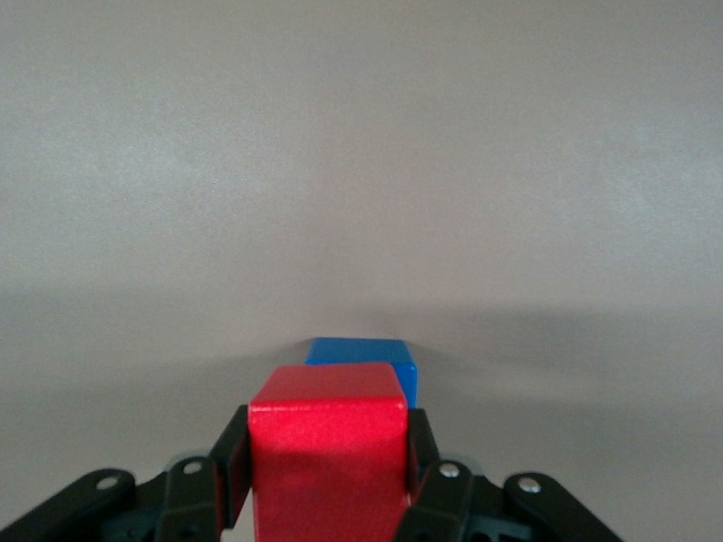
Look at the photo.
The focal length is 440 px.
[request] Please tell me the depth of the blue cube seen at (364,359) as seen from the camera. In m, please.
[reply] 0.200 metres.
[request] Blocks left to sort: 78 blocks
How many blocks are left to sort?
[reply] 78 blocks
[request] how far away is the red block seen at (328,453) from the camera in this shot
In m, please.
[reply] 0.141 metres.
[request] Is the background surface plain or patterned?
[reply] Plain, with no pattern
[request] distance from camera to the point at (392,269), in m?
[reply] 0.228 metres.
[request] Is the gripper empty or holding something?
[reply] Holding something
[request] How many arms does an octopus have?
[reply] An octopus has eight arms.
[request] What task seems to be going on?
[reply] The gripper seems to be picking up or placing a red block next to a blue one.
